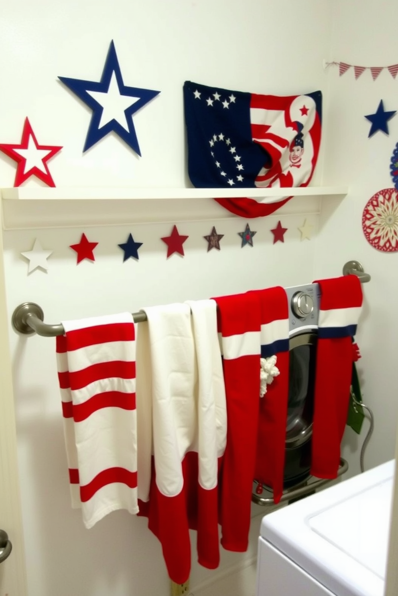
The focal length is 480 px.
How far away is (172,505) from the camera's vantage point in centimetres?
114

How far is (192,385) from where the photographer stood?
3.84 ft

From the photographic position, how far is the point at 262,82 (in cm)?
147

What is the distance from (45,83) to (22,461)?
3.00 ft

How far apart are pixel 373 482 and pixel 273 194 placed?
0.80 meters

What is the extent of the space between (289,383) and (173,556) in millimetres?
577

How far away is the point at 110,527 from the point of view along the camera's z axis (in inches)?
54.8

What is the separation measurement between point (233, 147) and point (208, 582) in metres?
1.44

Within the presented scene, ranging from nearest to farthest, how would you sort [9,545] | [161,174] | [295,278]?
[9,545] < [161,174] < [295,278]

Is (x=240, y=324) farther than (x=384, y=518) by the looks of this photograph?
Yes

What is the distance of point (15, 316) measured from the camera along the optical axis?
1.15 m

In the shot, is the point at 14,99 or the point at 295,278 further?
the point at 295,278

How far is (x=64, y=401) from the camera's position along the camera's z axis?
106 cm

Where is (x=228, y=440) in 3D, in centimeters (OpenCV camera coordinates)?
(8, 37, 125)

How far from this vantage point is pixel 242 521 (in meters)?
1.29

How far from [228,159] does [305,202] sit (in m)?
0.39

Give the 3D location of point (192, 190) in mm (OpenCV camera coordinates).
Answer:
(-17, -275, 1229)

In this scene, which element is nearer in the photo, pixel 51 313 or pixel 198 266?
pixel 51 313

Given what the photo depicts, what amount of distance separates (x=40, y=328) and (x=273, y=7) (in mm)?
1170

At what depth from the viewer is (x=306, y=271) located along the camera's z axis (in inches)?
68.5

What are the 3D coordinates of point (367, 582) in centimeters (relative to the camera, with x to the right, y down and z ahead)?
(28, 47, 79)

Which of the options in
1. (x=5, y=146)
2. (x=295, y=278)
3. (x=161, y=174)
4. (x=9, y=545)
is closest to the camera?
(x=9, y=545)

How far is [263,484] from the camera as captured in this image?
1440 mm
